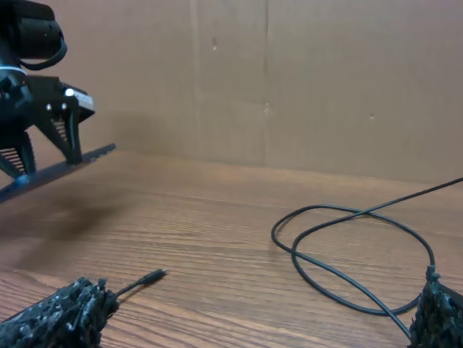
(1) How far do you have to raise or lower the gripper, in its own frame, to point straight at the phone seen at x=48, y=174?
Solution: The gripper should go 6.8 centimetres down.
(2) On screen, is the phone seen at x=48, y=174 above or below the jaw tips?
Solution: The phone seen at x=48, y=174 appears above the jaw tips in the photo.
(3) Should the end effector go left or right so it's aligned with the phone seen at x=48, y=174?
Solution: Going by the photo, left.
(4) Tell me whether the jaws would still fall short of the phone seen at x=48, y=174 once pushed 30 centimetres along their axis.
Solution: no
